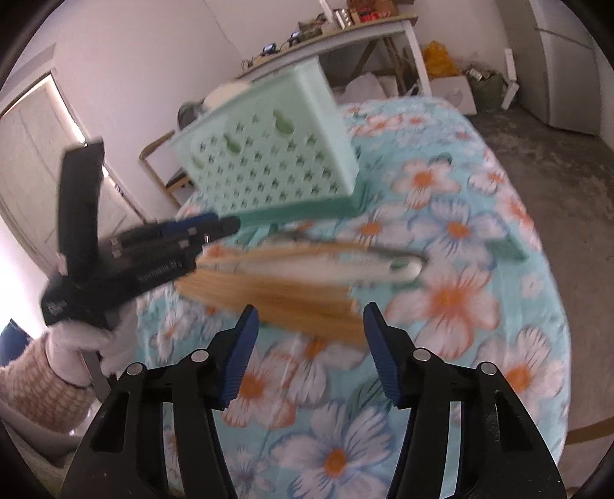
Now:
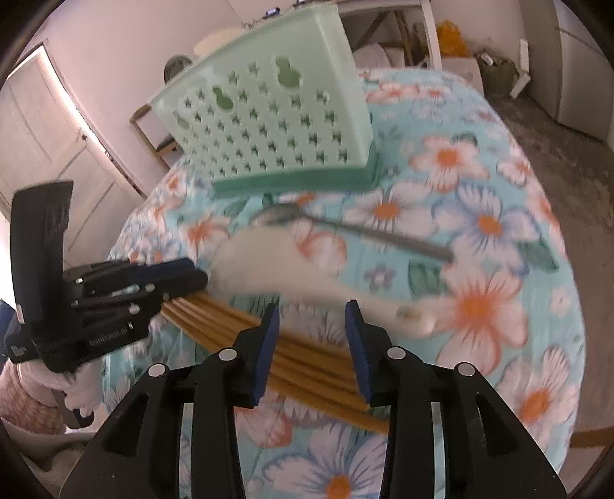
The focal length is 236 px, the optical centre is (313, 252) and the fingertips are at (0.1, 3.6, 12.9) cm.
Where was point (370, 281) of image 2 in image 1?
[359, 284]
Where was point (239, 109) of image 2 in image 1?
[246, 152]
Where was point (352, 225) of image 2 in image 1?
[344, 242]
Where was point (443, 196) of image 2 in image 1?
[417, 212]
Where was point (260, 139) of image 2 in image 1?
[264, 177]
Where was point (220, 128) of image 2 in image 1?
[230, 168]
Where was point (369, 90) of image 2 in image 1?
[358, 125]
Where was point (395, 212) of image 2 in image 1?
[378, 229]
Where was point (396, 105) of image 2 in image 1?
[381, 137]
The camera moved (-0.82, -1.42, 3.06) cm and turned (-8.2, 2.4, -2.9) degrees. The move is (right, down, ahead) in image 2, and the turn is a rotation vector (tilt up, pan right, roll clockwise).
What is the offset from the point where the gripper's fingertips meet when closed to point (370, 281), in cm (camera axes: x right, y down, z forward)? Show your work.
Same point in image 1: (359, 284)
Lens distortion: small
Without the rotation = (359, 284) rotated by (8.2, -2.4, 2.9) degrees = (348, 252)
Shift in y = 252 - 281 = -29 px
Pixels from centre = 252 - 252 = 0 px
Depth = (focal length * move down - pixels from centre * move ahead) / shift = (236 * (-1.42) - 0 * 3.06) / (-29) = (-335.12 - 0) / (-29) = -335.12 / (-29) = 11.6 cm
Right of the camera = (x - centre x) * depth / focal length = (370 - 313) * 11.6 / 236 = 2.8 cm
Down from the camera = (y - centre y) * depth / focal length = (281 - 252) * 11.6 / 236 = 1.4 cm
Offset = (right, down, depth) - fingertips = (2.8, 1.4, 11.6) - (0.1, 3.6, 12.9) = (2.7, -2.2, -1.3) cm
Would the fingertips close on that exact spot? no
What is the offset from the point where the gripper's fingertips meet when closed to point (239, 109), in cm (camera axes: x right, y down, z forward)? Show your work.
Same point in image 1: (246, 152)
Lens distortion: too large to triangulate
Depth: about 13.9 cm
Right of the camera: about -5.2 cm
Down from the camera: about -10.1 cm
Offset = (right, down, depth) - fingertips = (-5.2, -10.1, 13.9) - (0.1, 3.6, 12.9) = (-5.3, -13.7, 1.0) cm
Would the fingertips close on that exact spot? no
